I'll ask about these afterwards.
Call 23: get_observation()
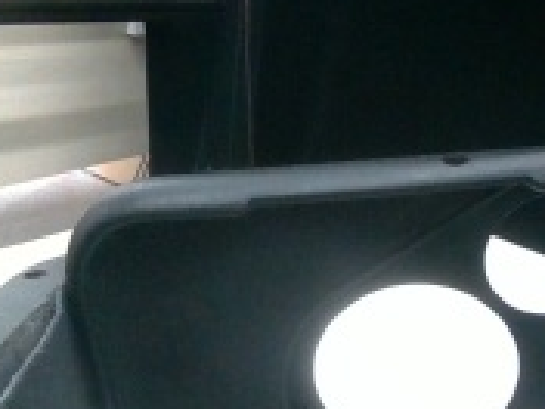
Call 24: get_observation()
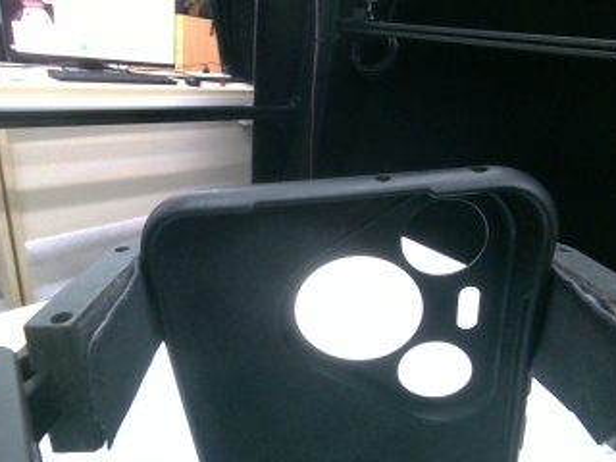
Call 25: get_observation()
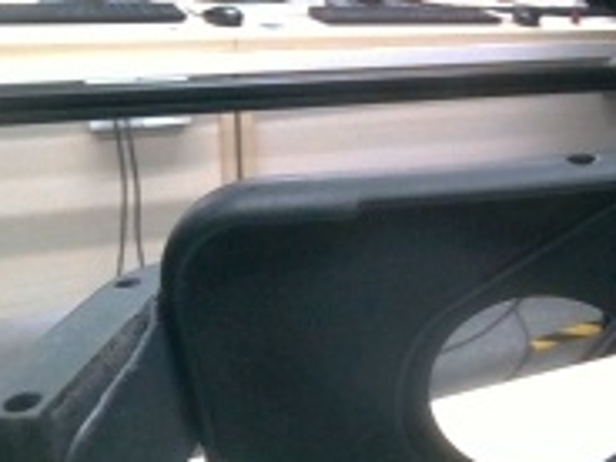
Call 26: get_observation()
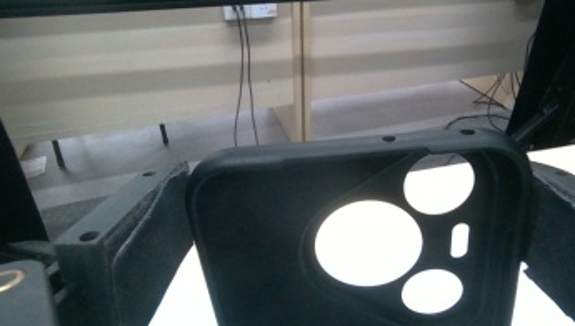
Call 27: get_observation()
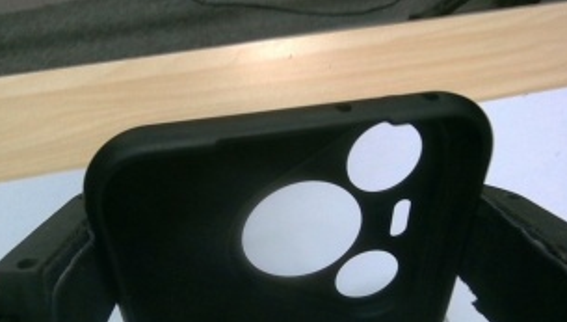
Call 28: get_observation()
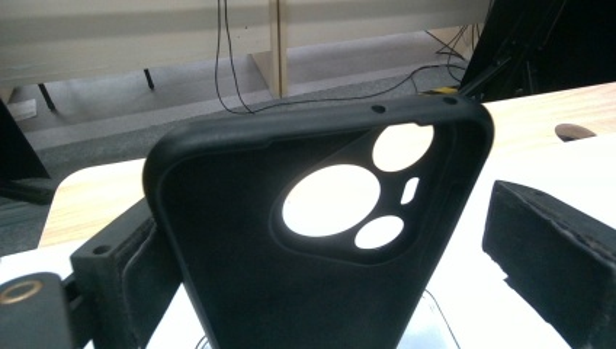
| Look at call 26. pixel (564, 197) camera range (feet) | 0.2 |
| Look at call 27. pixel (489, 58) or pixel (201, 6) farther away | pixel (201, 6) |
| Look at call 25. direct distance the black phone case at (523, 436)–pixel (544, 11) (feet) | 5.4 |
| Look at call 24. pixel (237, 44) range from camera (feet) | 6.9 |
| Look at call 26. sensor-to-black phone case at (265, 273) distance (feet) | 0.3 |
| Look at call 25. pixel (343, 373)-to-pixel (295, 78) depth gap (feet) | 3.2 |
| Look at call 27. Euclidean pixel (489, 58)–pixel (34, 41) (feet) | 4.1 |
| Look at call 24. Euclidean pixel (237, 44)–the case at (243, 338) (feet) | 7.4 |
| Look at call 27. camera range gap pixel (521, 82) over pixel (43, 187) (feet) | 0.4 |
